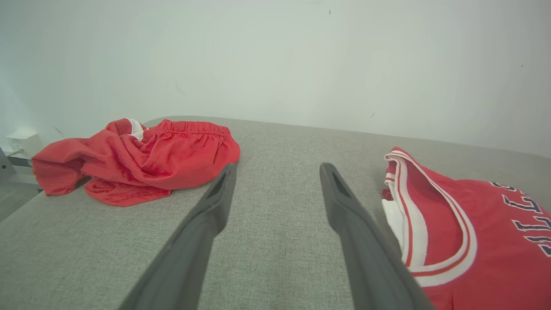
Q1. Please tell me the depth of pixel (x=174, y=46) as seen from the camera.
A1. roughly 21.7 inches

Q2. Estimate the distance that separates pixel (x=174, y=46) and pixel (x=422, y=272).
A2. roughly 27.0 inches

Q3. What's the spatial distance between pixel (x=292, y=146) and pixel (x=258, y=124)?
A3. roughly 5.1 inches

